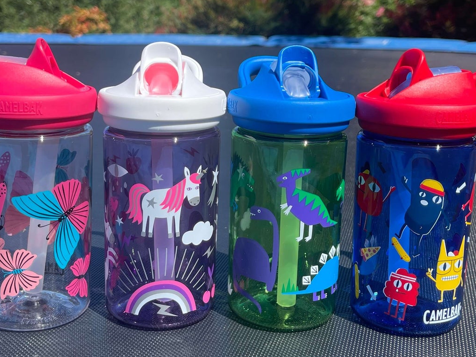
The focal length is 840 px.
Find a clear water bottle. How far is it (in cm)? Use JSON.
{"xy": [24, 182], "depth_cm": 49.7}
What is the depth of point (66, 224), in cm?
50.0
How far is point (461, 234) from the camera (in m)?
0.49
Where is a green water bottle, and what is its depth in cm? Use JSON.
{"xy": [286, 191], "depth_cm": 48.2}
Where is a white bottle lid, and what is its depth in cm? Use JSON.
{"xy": [162, 96], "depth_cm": 46.7}
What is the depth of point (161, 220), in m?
0.49
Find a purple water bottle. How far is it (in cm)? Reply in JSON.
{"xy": [160, 190], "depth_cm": 48.2}
